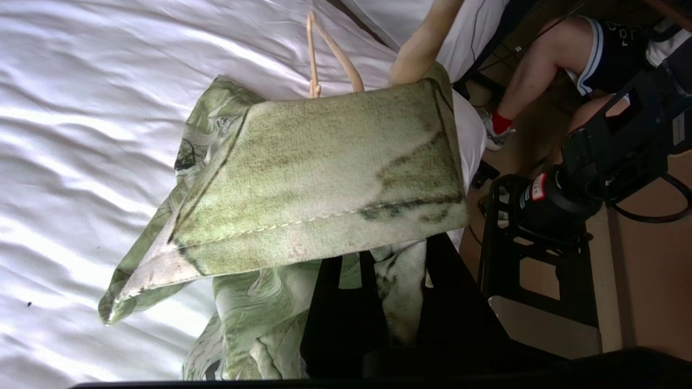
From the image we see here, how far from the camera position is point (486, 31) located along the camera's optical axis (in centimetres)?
104.6

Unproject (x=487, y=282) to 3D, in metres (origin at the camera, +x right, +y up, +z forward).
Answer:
(0.183, -0.104, 0.442)

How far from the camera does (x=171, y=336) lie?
29.3 centimetres

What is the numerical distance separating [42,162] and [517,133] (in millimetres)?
1537

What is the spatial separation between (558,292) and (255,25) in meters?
0.555

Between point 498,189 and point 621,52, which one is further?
point 621,52

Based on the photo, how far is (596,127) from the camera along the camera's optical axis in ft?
1.246

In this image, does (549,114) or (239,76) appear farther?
(549,114)

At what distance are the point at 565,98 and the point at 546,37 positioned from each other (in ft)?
2.414

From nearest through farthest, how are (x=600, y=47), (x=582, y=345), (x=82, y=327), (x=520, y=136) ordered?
(x=82, y=327), (x=582, y=345), (x=600, y=47), (x=520, y=136)

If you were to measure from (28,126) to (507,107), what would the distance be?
1300 mm

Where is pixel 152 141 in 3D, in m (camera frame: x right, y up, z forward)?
(-0.199, 0.062, 0.371)

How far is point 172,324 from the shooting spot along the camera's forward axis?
29.7 centimetres

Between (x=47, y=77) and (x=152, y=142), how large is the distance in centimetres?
12.2

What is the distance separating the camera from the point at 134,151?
361mm

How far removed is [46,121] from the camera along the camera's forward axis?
0.341m

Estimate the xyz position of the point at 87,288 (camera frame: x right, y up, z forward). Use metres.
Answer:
(-0.204, -0.071, 0.283)

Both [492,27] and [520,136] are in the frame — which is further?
[520,136]

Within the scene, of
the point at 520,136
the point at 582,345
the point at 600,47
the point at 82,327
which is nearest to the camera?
the point at 82,327

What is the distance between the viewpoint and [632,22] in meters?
1.053

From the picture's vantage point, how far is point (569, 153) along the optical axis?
42.2cm

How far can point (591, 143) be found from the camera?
38.7 centimetres

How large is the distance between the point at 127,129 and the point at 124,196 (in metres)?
0.079
